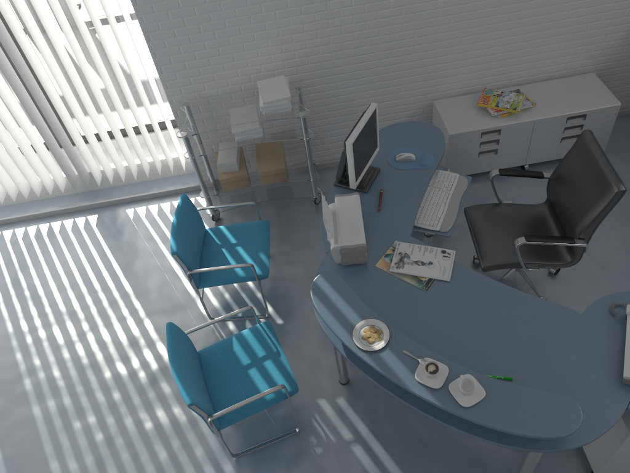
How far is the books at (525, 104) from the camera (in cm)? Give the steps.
Opposite edges: (488, 111), (529, 96)
Actual size ~ 31.6 cm
Size in the image = sqrt((529 - 488)**2 + (111 - 96)**2) = 44 px
Focal length ~ 550 px
Distance = focal length * actual size / size in the image = 550 * 31.6 / 44 = 395.0 cm
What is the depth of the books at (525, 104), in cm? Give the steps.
Opposite edges: (493, 113), (532, 98)
Actual size ~ 30.3 cm
Size in the image = sqrt((532 - 493)**2 + (113 - 98)**2) = 42 px
Distance = focal length * actual size / size in the image = 550 * 30.3 / 42 = 396.8 cm
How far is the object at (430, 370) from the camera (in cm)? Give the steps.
Opposite edges: (431, 361), (431, 376)
Actual size ~ 6.0 cm
Size in the image = 376 - 361 = 15 px
Distance = focal length * actual size / size in the image = 550 * 6.0 / 15 = 220.0 cm
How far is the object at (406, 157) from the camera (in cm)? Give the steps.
Opposite edges: (395, 157), (415, 157)
Actual size ~ 12.0 cm
Size in the image = 415 - 395 = 20 px
Distance = focal length * actual size / size in the image = 550 * 12.0 / 20 = 330.0 cm
